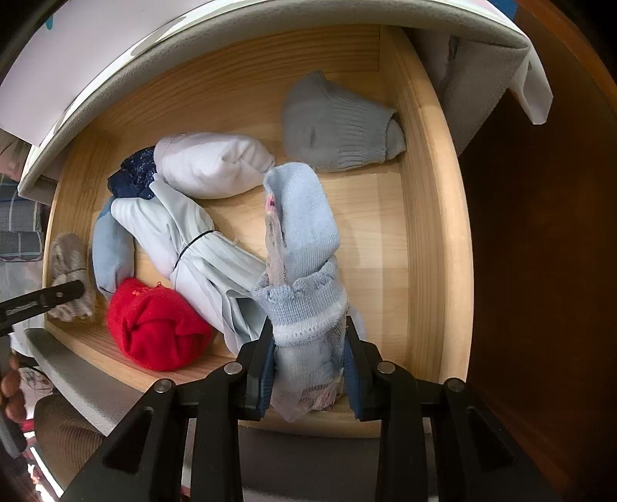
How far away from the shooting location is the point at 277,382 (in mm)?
96

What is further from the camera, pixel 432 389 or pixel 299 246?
pixel 299 246

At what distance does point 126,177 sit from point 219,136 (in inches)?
4.56

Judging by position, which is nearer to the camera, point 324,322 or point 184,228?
point 324,322

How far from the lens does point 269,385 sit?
0.266 ft

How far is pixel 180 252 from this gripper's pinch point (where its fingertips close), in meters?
0.100

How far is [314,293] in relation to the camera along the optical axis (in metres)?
0.094

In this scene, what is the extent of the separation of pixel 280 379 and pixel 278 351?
0.049 ft

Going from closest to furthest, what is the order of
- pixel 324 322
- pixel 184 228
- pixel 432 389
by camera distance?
1. pixel 432 389
2. pixel 324 322
3. pixel 184 228

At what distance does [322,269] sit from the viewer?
100 millimetres

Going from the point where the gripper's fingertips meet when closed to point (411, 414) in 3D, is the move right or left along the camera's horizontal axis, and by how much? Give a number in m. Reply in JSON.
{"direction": "right", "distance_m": 0.029}

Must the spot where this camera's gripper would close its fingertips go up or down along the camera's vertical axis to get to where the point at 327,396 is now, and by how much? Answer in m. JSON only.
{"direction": "down", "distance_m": 0.032}

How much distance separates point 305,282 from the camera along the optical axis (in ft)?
0.307

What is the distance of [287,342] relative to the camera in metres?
0.091

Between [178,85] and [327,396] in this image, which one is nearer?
[327,396]

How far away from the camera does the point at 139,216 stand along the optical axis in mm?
156

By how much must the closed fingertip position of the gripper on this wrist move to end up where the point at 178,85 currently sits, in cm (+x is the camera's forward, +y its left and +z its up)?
(3.9, 13.6, 21.9)

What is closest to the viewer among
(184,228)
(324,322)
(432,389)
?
(432,389)

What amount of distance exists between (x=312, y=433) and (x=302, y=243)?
10.1cm

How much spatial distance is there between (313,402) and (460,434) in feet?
0.250

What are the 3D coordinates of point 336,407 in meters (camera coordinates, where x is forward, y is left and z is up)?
(0.110, -0.016, -0.080)

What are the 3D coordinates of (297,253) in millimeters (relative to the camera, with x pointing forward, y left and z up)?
(101, 4, 3)

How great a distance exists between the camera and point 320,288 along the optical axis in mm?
95

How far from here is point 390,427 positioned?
50 mm

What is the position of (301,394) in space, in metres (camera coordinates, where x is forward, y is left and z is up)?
(0.099, 0.003, -0.062)

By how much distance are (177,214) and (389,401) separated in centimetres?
16.6
